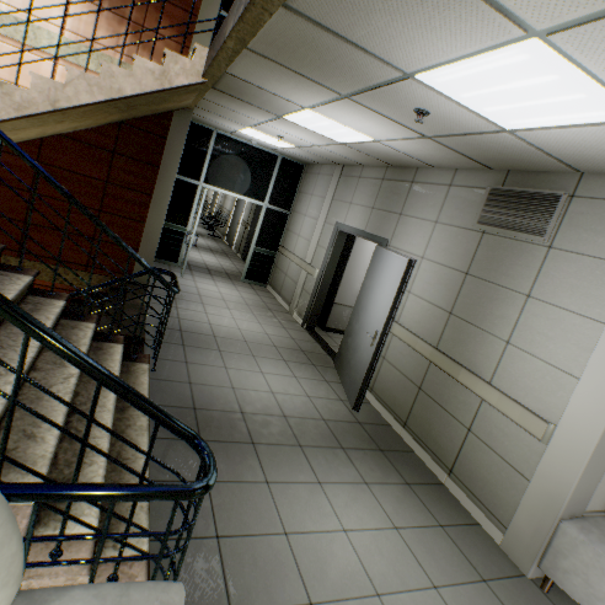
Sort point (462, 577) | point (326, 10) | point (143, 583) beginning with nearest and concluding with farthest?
point (143, 583), point (326, 10), point (462, 577)

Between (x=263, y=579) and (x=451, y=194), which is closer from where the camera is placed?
(x=263, y=579)

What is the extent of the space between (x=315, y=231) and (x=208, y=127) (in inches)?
133

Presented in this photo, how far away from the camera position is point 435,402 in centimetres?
450

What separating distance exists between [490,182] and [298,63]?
102 inches

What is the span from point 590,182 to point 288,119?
3.61 metres

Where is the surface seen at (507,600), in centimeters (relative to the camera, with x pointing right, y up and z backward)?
(150, -217, -299)

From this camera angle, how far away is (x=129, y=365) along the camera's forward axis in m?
4.04

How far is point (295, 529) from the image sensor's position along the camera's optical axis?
9.77 feet

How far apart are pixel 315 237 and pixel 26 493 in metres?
7.19

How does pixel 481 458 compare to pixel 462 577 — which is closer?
pixel 462 577

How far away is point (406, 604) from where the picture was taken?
106 inches

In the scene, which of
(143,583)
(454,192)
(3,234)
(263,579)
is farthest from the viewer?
(3,234)

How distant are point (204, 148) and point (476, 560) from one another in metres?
8.55

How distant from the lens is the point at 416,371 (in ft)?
16.0

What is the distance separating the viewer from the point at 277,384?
5.13m

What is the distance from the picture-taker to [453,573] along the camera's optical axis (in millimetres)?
3068

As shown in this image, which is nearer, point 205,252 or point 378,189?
point 378,189

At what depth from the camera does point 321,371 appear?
6011 millimetres

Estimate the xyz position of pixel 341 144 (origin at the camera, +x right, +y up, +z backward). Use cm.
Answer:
(58, 238, -577)

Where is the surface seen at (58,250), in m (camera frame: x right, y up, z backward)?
(-4.13, 0.90, -6.65)

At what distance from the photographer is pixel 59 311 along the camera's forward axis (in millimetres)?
3469

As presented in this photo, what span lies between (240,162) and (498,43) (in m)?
7.82
